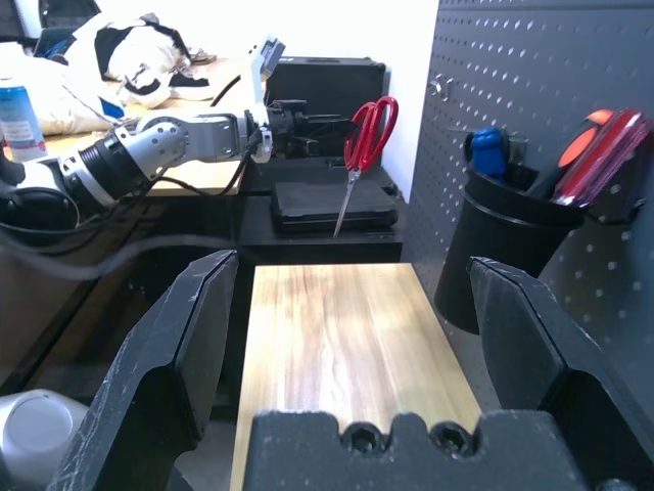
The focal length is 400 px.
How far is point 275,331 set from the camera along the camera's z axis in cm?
58.5

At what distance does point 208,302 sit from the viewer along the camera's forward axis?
0.314 ft

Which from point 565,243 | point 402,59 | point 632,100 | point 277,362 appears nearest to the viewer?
point 632,100

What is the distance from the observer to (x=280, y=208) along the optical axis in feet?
3.479

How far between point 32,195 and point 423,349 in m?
0.488

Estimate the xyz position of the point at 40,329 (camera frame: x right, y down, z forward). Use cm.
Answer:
(-95.1, 28.1, 135.3)

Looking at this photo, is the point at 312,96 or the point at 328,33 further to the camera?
the point at 328,33

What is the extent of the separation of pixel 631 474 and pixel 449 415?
44.9 cm

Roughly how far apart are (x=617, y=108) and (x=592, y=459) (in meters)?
0.286

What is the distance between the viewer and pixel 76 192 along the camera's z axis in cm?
37.1

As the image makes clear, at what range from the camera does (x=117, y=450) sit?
6.4 centimetres

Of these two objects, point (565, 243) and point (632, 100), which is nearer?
point (632, 100)

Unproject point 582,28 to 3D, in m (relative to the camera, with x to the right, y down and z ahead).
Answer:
(0.200, -0.168, 0.311)

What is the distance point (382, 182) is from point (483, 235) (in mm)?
1122

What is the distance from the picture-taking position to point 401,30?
126.3 cm

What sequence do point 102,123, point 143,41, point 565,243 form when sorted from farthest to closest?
point 143,41
point 102,123
point 565,243

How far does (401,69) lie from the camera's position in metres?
1.288

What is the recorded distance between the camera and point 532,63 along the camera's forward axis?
37.5 centimetres

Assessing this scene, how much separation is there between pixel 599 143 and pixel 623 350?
142 mm

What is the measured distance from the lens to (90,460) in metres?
0.061

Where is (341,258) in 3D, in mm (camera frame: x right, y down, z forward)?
(49, 32, 1054)

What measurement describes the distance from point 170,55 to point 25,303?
117.4 cm

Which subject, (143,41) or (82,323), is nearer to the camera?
(82,323)
